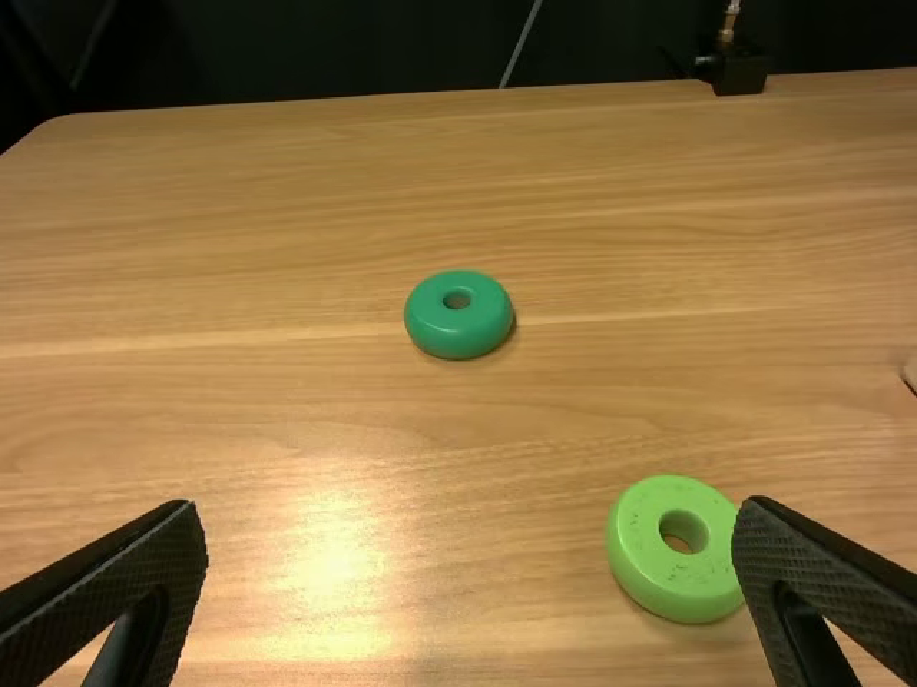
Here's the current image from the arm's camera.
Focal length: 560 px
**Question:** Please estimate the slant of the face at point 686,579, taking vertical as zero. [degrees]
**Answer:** 87

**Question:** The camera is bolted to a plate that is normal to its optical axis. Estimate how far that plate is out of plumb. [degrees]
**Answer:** 44

